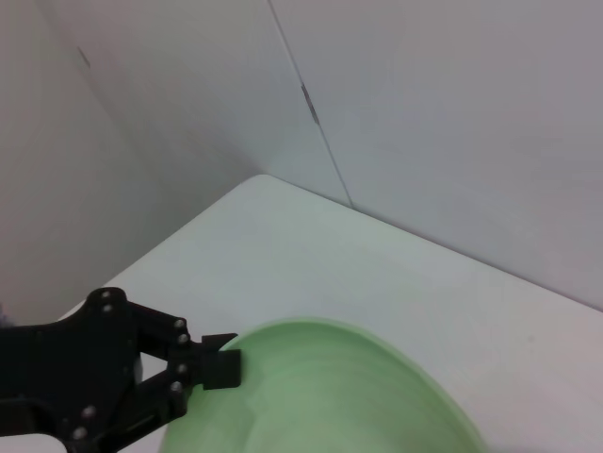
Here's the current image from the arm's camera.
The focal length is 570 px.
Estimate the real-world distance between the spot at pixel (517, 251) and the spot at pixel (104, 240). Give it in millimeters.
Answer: about 1206 mm
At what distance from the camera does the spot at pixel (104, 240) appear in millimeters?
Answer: about 1470 mm
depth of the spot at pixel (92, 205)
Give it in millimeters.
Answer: about 1420 mm
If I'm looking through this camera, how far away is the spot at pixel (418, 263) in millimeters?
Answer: about 568 mm
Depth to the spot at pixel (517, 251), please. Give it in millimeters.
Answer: about 489 mm
